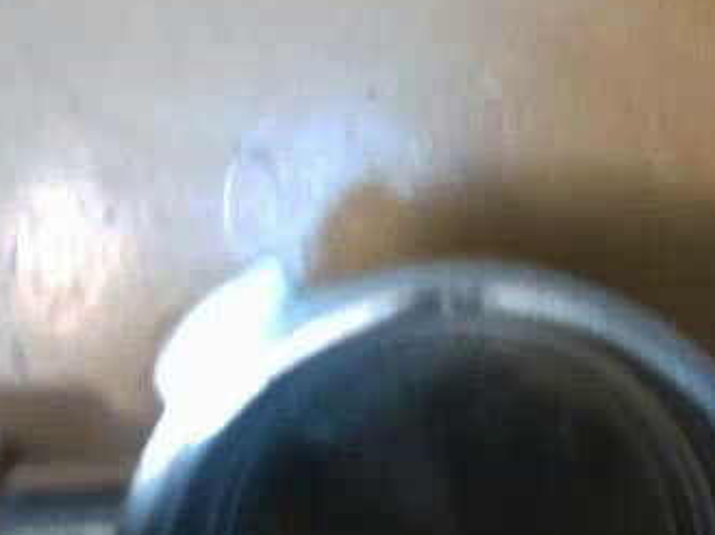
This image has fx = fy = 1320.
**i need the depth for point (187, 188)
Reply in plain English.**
Along the camera's viewing axis, point (187, 188) is 6 inches out.

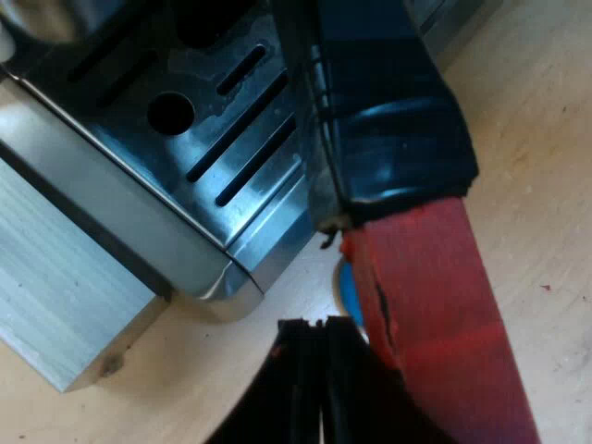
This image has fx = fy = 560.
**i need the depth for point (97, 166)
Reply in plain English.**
Along the camera's viewing axis, point (97, 166) is 9 inches out.

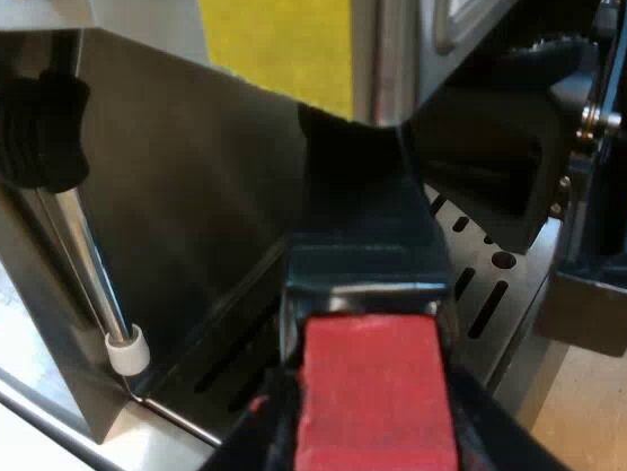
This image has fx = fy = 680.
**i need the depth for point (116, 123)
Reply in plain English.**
Along the camera's viewing axis, point (116, 123) is 8 inches out.

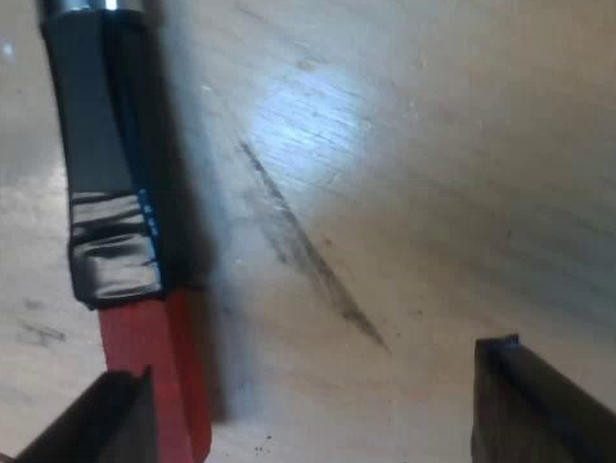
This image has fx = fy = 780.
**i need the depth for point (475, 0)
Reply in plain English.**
Along the camera's viewing axis, point (475, 0) is 8 inches out.

